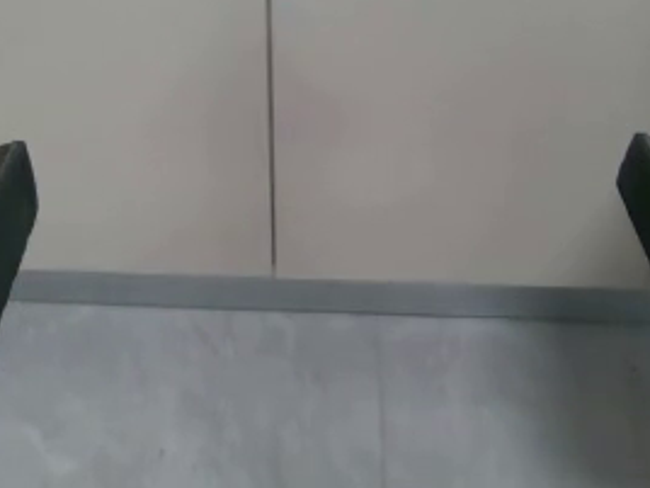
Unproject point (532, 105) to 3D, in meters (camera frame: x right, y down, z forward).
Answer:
(0.201, -0.135, 0.771)

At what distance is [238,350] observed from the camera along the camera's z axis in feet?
3.271

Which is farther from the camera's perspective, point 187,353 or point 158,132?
point 187,353

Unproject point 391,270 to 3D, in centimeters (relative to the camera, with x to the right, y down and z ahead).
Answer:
(7.7, 3.0, 93.2)

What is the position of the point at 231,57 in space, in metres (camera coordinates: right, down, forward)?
(-0.089, -0.176, 0.730)

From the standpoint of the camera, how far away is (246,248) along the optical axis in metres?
0.905

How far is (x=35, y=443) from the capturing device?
0.886m

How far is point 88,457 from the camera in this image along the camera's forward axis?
877mm

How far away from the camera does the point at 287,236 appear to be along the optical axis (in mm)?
896

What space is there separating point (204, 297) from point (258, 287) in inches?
2.96

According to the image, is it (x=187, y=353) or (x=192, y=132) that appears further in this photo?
(x=187, y=353)

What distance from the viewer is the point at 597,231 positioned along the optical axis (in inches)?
35.07

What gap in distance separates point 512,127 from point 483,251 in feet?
0.572

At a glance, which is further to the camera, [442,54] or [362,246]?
[362,246]

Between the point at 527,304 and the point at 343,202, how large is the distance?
1.055ft

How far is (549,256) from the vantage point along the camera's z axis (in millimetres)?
918

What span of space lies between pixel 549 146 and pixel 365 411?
0.370m

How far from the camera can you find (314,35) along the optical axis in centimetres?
71.6

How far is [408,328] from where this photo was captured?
1.030 meters

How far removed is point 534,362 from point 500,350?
0.043m

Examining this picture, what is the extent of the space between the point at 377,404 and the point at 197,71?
449 millimetres
